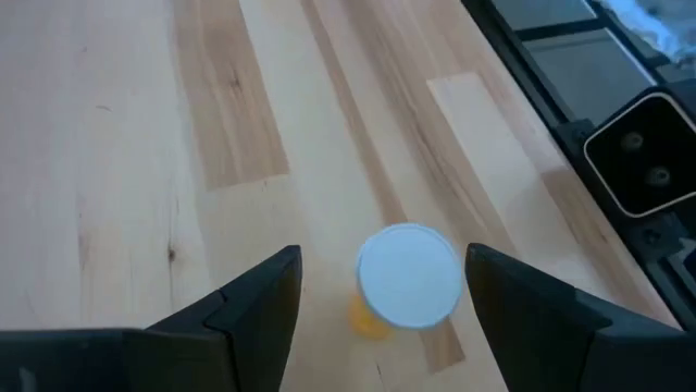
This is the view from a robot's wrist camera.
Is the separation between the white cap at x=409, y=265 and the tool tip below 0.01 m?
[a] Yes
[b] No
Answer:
[b] No
